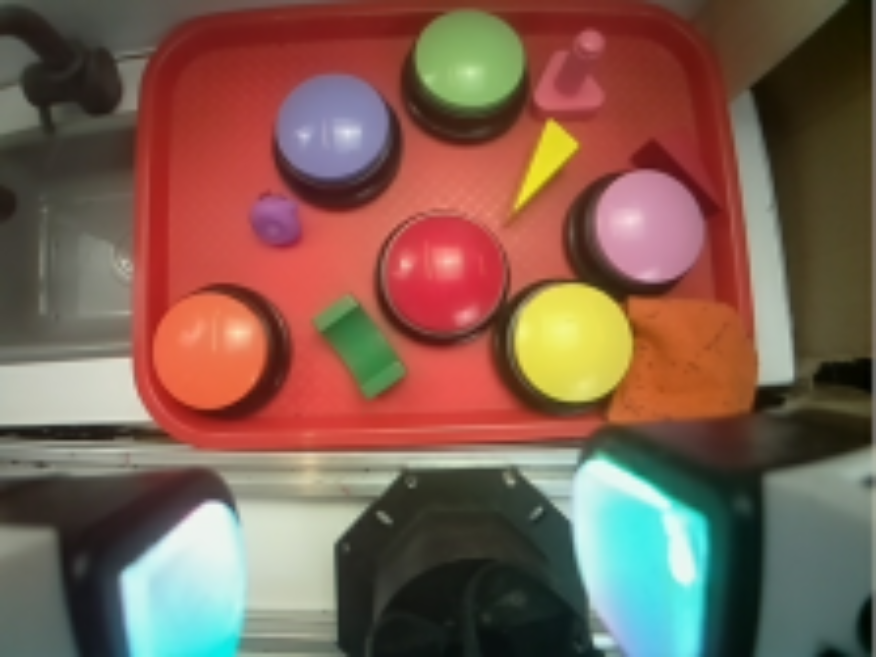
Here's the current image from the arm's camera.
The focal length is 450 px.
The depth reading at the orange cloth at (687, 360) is 10.6 inches.
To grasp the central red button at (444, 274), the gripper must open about 3.1 inches.
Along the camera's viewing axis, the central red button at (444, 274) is 10.9 inches out.
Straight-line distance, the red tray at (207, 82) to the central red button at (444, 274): 8.9 inches.
